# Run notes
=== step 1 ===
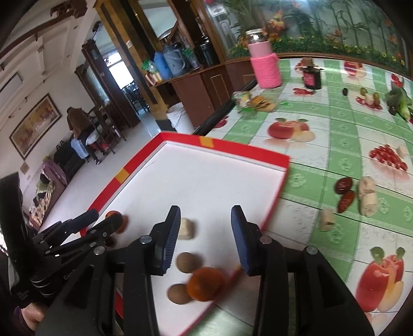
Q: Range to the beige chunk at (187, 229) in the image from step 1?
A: 0.16 metres
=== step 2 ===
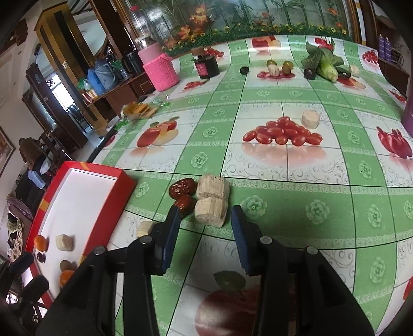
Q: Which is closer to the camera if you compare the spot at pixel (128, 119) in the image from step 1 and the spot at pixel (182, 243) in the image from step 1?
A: the spot at pixel (182, 243) in the image from step 1
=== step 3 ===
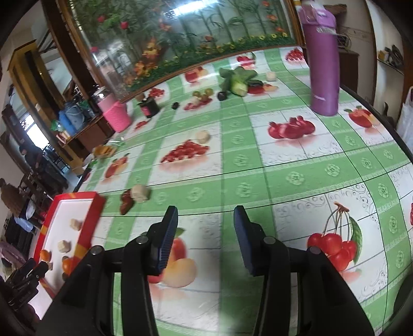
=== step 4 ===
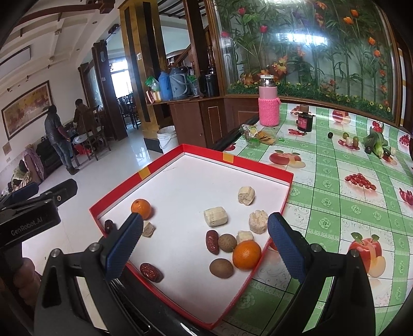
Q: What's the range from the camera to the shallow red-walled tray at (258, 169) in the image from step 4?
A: 0.29 metres
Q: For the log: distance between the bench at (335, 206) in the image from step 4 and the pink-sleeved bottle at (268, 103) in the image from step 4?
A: 0.40 metres
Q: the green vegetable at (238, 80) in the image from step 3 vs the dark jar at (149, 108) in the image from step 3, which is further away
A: the dark jar
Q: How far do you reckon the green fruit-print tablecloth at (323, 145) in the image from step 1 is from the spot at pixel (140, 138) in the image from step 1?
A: 2.83 metres
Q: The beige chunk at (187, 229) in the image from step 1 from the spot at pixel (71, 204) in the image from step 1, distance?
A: 3.11 metres
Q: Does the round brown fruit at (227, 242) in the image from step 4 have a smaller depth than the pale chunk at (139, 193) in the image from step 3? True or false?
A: true
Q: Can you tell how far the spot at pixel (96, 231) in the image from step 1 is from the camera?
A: 0.12 metres
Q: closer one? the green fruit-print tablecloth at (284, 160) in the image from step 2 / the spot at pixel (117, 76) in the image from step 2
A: the green fruit-print tablecloth at (284, 160) in the image from step 2
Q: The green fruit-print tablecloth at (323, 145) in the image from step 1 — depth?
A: 0.19 metres
